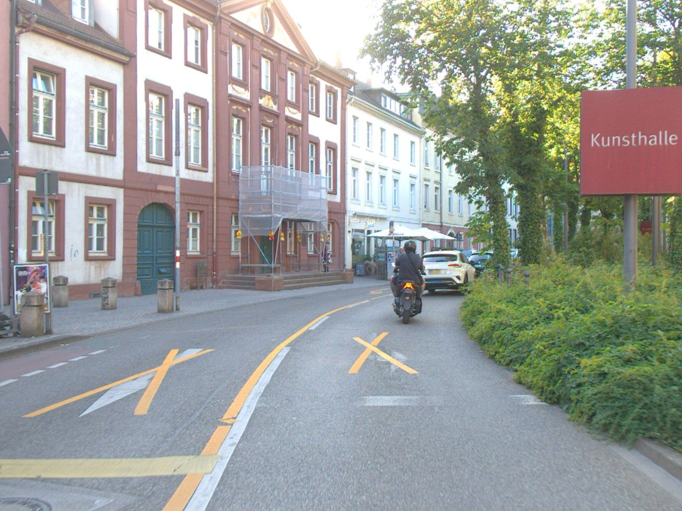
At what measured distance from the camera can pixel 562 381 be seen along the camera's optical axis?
286 inches

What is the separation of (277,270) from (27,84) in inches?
636

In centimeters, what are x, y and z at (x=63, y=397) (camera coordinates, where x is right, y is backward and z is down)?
(-296, -812, 144)

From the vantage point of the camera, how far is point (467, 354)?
1097 cm

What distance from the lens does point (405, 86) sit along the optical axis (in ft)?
64.1

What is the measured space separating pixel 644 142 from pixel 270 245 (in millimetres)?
26419

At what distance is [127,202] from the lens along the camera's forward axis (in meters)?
26.0

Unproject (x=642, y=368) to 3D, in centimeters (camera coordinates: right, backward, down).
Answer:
(247, -616, 89)

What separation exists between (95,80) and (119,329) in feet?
38.7

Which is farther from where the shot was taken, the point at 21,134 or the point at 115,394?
the point at 21,134

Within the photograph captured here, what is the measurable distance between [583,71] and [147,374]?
17820 millimetres

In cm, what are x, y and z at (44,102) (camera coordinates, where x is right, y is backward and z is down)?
(-889, -2267, -437)

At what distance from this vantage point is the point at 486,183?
19402 mm

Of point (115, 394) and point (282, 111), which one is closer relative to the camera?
point (115, 394)

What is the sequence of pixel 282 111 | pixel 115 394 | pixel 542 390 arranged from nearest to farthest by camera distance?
1. pixel 542 390
2. pixel 115 394
3. pixel 282 111

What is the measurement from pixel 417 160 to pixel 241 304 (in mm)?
36082

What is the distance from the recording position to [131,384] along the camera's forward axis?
8813mm

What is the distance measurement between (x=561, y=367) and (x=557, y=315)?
2.43 m

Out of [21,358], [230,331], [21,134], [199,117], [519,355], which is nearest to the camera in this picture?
[519,355]

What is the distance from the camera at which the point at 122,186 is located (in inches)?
1011

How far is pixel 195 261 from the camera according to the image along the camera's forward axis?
2993 centimetres

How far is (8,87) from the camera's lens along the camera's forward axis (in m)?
21.2

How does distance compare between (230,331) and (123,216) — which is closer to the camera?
(230,331)
